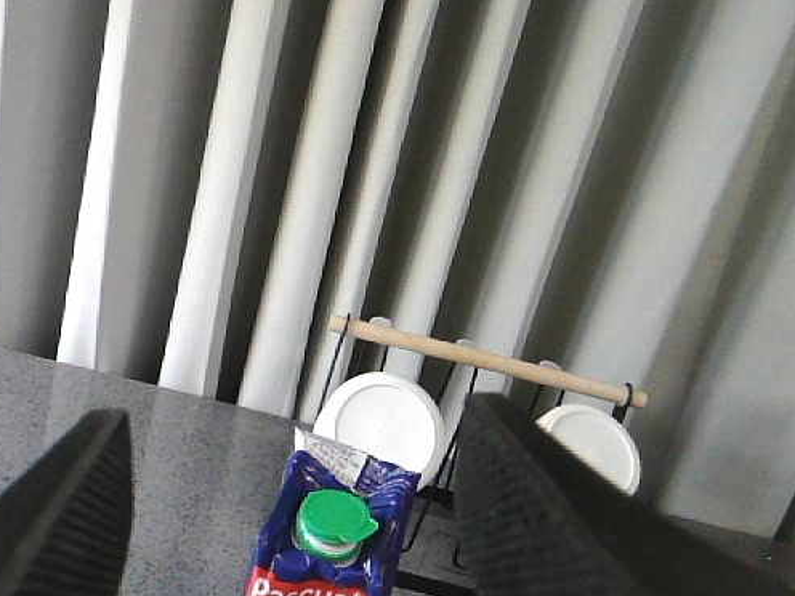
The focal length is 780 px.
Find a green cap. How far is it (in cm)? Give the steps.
Location: (332, 523)
Edge pixels: (297, 525), (377, 525)
Size in the image = 377 - 297 = 80 px
Real size ≈ 3.5 cm
Depth = focal length · real size / size in the image = 780 · 3.5 / 80 = 34.1 cm
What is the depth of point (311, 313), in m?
0.785
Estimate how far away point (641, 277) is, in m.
0.736
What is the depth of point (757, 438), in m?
0.789
